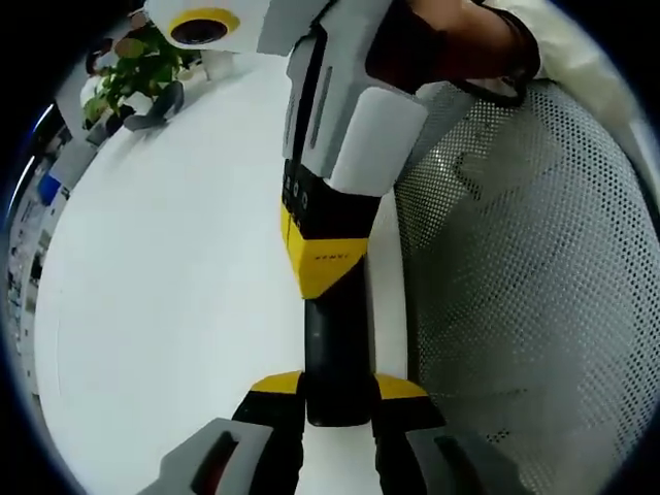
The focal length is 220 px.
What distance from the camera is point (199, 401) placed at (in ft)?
0.369

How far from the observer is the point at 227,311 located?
141mm

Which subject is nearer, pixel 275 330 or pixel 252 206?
pixel 275 330

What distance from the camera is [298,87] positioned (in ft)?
0.230

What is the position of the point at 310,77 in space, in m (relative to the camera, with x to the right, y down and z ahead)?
(-0.012, -0.074, 0.063)

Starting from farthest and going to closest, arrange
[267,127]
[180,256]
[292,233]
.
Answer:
[267,127] > [180,256] > [292,233]

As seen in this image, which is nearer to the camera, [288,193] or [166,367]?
[288,193]

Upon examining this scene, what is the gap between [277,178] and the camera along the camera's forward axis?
18.9 centimetres

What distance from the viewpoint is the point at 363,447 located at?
10.4 centimetres

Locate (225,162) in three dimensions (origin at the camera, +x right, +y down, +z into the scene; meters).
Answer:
(-0.131, -0.116, 0.205)

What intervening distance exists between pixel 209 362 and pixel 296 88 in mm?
176

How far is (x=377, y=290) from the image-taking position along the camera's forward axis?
0.145 m

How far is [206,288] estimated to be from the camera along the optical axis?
0.148 m

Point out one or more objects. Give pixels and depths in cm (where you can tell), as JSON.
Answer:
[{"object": "table", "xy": [155, 309], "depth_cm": 13.9}, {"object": "potted plant", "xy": [129, 77]}, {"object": "pale mesh chair", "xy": [516, 309]}]

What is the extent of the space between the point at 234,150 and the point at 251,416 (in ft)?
0.861

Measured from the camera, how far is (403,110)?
0.042 meters

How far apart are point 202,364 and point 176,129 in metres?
0.415

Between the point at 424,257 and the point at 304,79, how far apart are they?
0.140 m
